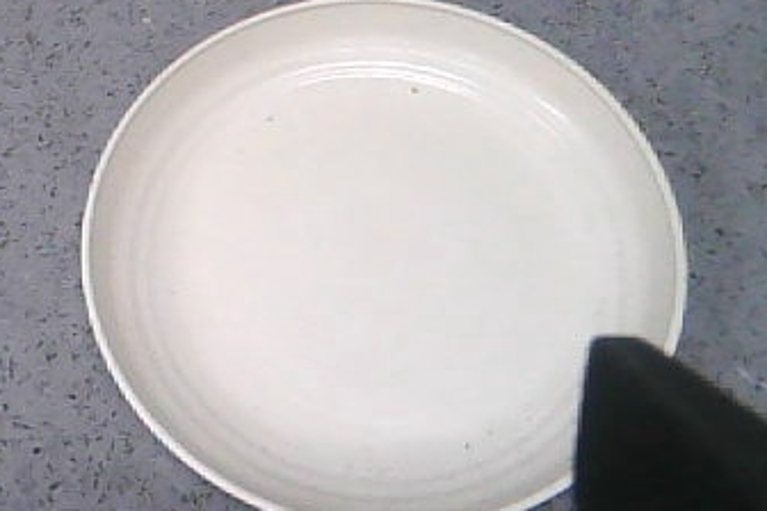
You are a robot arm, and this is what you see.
Compared with the fingertips, the white plate near (370, 215) sits off to the side by 0.054 m right.
The image puts the white plate near (370, 215) at a depth of 0.400 m.
